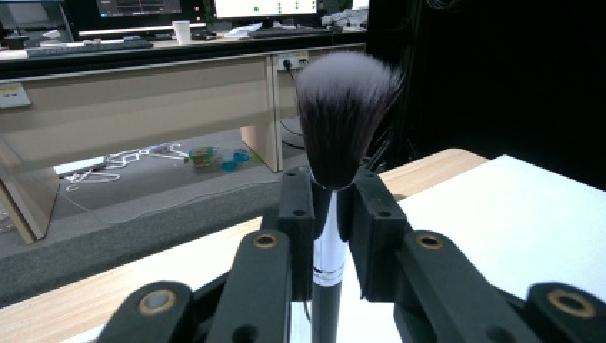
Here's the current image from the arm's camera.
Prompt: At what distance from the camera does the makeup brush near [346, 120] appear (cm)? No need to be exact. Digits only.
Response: 8

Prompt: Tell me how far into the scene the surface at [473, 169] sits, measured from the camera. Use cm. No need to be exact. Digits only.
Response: 52

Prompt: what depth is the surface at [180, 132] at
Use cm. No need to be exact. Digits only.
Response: 156

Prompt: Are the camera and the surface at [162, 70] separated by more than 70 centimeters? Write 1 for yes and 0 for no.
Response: 1

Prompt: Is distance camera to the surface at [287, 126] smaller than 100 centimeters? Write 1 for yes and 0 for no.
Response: 0

